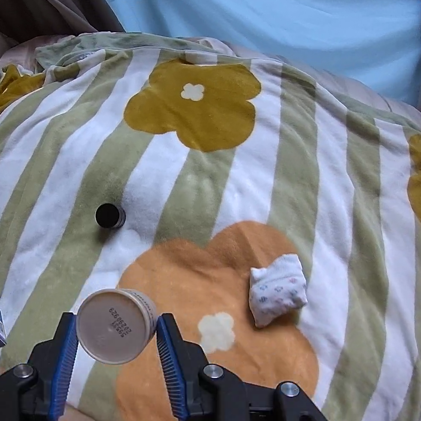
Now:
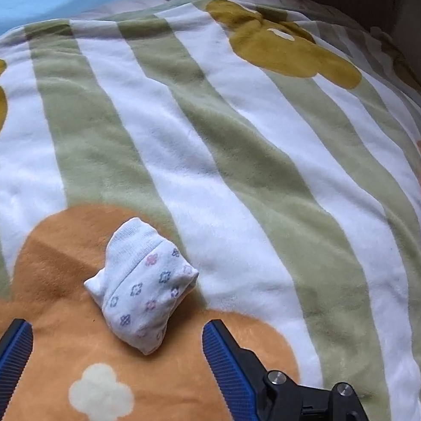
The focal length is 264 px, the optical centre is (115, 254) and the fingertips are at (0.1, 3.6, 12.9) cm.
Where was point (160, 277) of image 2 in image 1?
[292, 291]
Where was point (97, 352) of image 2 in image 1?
[231, 308]
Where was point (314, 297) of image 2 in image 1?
[346, 364]
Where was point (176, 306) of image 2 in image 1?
[286, 311]
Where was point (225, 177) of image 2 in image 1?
[349, 268]
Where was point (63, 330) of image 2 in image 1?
[220, 285]
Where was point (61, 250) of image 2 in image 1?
[250, 243]
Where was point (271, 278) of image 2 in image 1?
[334, 336]
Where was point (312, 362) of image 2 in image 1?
[321, 399]
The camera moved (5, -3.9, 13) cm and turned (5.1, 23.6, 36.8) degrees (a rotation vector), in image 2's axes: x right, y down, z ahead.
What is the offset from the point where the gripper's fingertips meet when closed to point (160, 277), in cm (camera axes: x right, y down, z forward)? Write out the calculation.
Same point in image 1: (292, 291)
Lens distortion: too large to triangulate
Estimated depth ≈ 15.2 cm
Right of the camera = (x - centre x) * depth / focal length = (160 - 115) * 15.2 / 264 = 2.6 cm
Down from the camera = (y - centre y) * depth / focal length = (277 - 254) * 15.2 / 264 = 1.3 cm
From the fingertips = (right, down, depth) - fingertips = (2.6, 1.3, 15.2) - (0.1, 3.6, 12.9) = (2.5, -2.3, 2.3) cm
Would the fingertips close on that exact spot? no
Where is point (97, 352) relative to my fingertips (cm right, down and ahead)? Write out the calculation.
Same point in image 1: (231, 308)
Lens distortion: too large to triangulate
Estimated depth ≈ 18.0 cm
Right of the camera ≈ -1.3 cm
Down from the camera ≈ 7.0 cm
From the fingertips = (right, down, depth) - fingertips = (-1.3, 7.0, 18.0) - (0.1, 3.6, 12.9) = (-1.4, 3.4, 5.1) cm
Would the fingertips close on that exact spot? no
